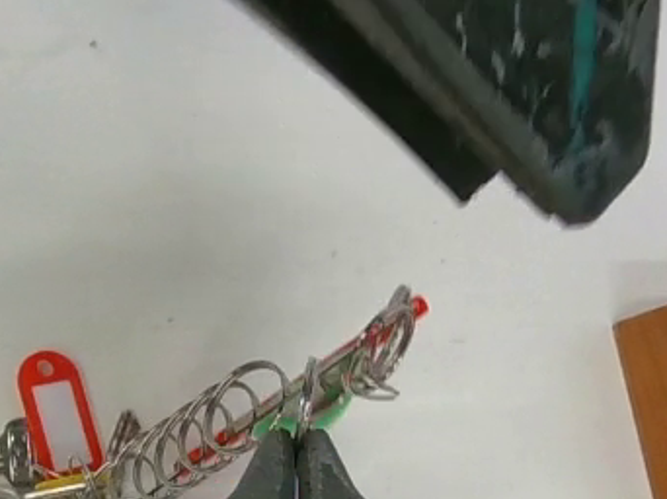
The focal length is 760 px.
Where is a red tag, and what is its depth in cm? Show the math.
Position in the image: (49, 383)
Opposite edges: (43, 350), (71, 464)
Size in pixels = sqrt((71 - 43)**2 + (464 - 350)**2) = 117 px
Actual size ~ 4.1 cm
Depth = focal length * actual size / size in pixels = 760 * 4.1 / 117 = 26.6 cm
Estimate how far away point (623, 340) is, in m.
0.389
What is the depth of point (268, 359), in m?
0.302
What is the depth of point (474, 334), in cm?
35.3
